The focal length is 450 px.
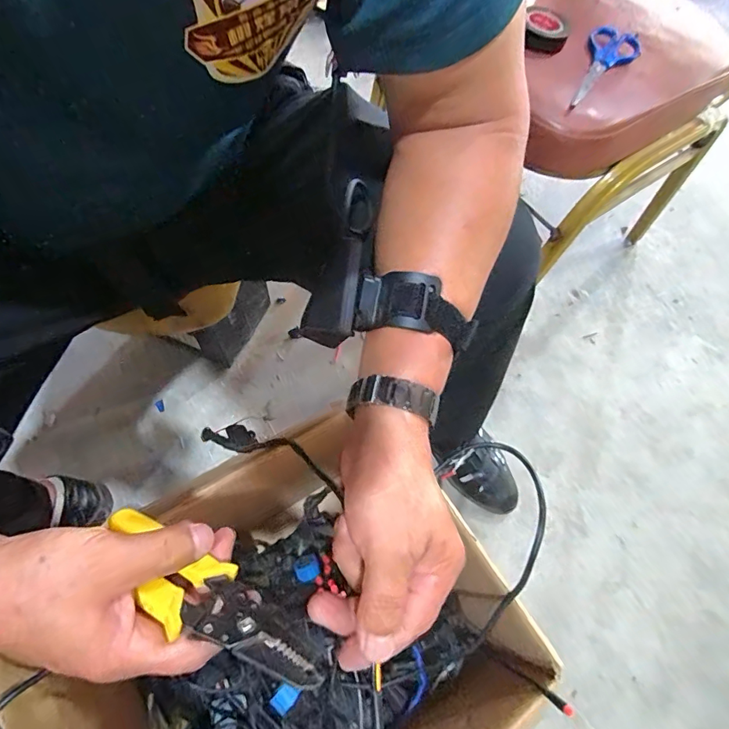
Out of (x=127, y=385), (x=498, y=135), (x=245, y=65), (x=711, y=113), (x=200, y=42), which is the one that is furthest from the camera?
(x=127, y=385)

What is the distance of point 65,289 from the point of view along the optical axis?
0.40 metres

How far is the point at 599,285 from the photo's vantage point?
0.95 meters

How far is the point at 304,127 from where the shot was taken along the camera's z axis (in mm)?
401

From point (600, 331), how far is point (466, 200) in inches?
29.39

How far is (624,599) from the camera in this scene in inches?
27.26

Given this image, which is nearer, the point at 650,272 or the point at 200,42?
the point at 200,42

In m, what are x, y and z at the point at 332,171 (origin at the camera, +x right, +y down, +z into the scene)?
(-0.029, -0.176, 0.408)

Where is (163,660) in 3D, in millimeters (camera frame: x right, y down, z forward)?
(-106, 156, 236)

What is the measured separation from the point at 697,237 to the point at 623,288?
292 millimetres

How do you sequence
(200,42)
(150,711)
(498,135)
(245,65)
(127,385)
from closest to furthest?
(200,42), (245,65), (498,135), (150,711), (127,385)

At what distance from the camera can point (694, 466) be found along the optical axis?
78.8 centimetres

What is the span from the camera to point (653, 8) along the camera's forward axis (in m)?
0.61

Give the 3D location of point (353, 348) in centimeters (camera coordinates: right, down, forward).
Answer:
(-2.1, -3.0, 84.0)

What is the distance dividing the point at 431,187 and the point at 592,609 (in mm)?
699

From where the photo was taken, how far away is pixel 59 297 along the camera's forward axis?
0.40m

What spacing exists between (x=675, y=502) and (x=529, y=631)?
51.2 centimetres

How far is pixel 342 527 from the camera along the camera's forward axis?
0.28 meters

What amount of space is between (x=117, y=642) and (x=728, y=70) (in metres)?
0.83

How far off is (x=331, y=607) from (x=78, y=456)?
603 millimetres

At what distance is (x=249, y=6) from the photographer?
0.637 ft

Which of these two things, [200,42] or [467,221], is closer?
[200,42]
